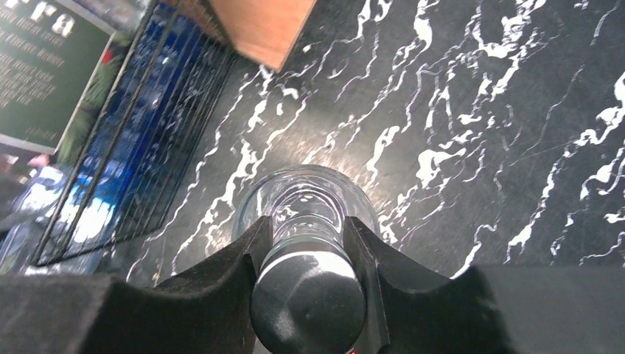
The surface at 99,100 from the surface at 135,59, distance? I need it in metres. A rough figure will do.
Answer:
Close to 0.03m.
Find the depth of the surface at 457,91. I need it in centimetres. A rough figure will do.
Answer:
Looks like 33cm.
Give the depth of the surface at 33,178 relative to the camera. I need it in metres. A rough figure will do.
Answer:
0.16m, roughly.
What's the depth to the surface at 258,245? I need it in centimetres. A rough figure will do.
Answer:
Somewhere near 10cm.
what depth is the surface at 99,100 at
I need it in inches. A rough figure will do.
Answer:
The surface at 99,100 sits about 7in away.
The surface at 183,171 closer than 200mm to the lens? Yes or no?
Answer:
No
